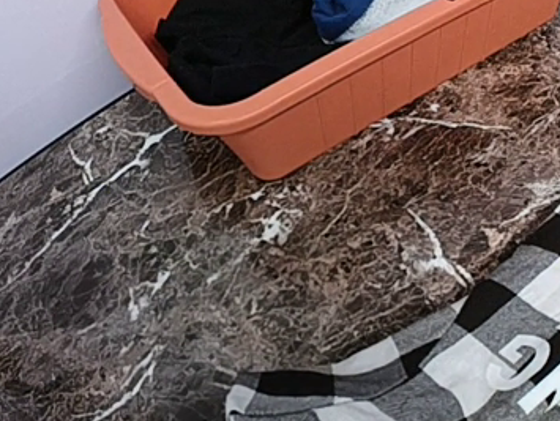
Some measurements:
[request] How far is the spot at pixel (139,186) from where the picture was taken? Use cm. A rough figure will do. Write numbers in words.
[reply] forty-five centimetres
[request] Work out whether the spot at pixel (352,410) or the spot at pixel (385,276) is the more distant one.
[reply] the spot at pixel (385,276)
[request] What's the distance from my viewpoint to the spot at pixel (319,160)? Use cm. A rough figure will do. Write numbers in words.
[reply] forty-one centimetres
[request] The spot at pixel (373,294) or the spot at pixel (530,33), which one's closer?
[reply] the spot at pixel (373,294)
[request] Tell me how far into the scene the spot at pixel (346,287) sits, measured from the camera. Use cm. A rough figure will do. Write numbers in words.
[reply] thirty-four centimetres
